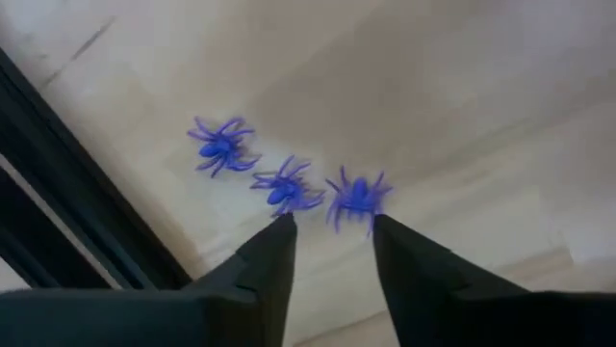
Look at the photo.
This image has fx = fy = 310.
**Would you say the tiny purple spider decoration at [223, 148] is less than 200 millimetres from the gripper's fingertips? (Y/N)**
Y.

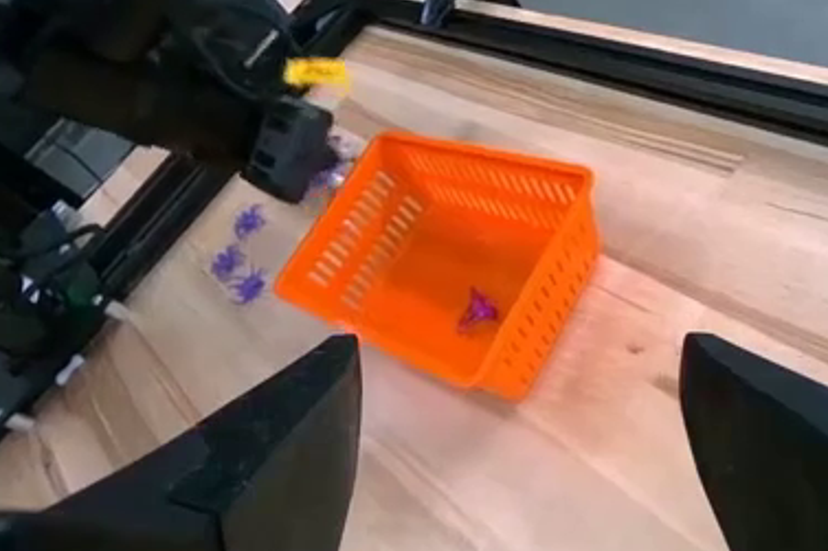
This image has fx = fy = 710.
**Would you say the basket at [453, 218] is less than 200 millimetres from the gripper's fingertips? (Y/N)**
N.

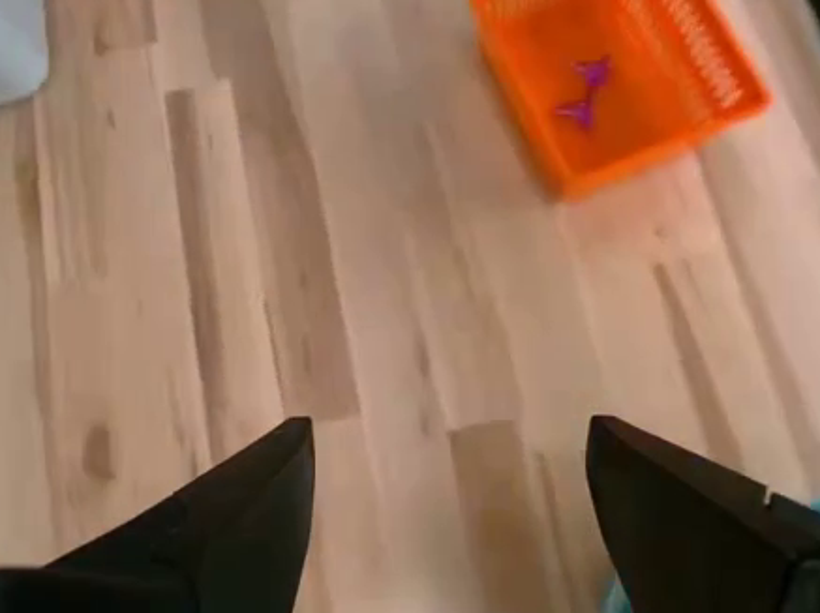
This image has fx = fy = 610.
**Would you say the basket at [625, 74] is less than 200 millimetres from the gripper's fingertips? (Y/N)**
N.

